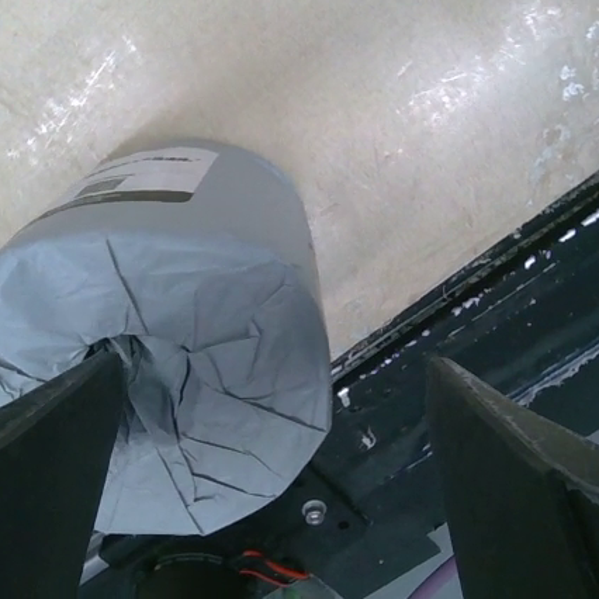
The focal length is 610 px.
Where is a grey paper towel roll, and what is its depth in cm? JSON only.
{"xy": [160, 269], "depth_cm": 14.9}
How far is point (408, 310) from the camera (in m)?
0.292
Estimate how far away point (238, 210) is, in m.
0.172
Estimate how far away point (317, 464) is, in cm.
32.2
